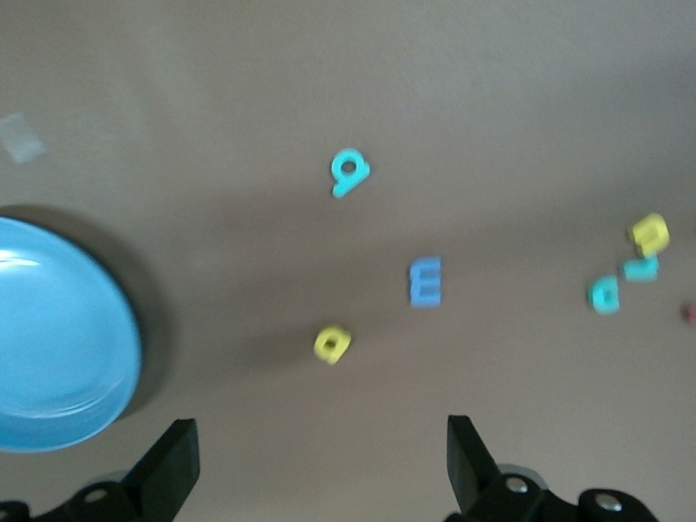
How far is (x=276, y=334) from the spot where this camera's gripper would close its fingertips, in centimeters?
19.2

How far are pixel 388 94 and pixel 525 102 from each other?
9.9 centimetres

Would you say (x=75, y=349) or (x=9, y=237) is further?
(x=75, y=349)

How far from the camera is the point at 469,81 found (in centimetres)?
29.5

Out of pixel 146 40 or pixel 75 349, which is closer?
pixel 146 40

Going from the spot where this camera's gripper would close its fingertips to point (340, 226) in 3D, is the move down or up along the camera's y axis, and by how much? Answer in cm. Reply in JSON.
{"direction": "up", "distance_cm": 9.2}

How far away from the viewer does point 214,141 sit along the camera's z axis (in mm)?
303

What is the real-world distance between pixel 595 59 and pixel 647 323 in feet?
0.719

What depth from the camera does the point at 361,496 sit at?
1.317 ft

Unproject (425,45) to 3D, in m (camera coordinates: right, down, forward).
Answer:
(0.051, -0.152, 0.288)

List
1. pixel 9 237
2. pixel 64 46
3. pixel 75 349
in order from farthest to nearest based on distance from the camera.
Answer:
pixel 75 349 > pixel 9 237 > pixel 64 46

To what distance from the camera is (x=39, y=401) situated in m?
0.354

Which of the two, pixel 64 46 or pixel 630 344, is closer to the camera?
pixel 64 46

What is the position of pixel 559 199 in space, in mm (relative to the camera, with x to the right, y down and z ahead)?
(160, -51, 322)

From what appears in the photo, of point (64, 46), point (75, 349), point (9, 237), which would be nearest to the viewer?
point (64, 46)

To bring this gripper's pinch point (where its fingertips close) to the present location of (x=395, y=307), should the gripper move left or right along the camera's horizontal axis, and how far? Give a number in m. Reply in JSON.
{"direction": "right", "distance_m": 0.046}

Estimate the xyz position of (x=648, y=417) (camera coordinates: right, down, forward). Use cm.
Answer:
(27.3, 13.9, 38.3)

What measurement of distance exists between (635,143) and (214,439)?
42.2cm

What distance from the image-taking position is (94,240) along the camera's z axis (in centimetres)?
32.2

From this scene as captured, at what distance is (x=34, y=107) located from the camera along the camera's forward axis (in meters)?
0.293

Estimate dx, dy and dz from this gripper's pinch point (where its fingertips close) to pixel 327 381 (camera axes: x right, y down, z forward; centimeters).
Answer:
(-1.0, 3.7, 19.9)

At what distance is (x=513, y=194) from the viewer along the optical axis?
1.050 ft

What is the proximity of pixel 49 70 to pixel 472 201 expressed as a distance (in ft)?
1.026

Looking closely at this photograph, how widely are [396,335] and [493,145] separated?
167 millimetres

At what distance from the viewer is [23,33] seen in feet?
0.916

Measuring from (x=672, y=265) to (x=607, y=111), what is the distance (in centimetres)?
14.0

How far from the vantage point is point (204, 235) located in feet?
1.060
